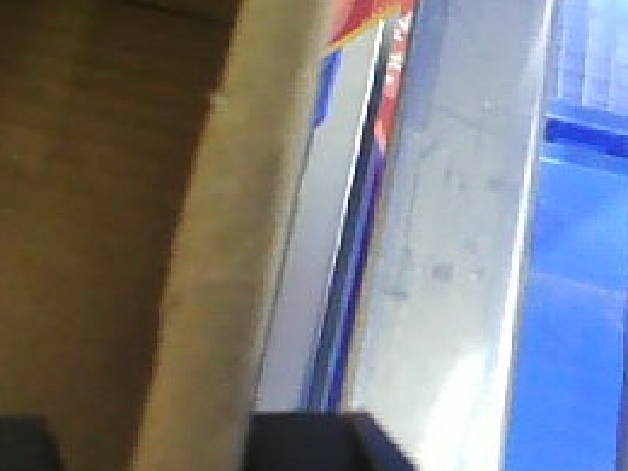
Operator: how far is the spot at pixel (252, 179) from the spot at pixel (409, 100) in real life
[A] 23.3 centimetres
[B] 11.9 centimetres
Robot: A
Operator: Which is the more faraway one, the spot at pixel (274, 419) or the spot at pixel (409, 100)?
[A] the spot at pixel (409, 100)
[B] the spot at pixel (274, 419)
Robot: A
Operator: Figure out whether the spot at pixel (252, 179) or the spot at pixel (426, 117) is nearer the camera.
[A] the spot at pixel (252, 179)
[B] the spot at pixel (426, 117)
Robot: A
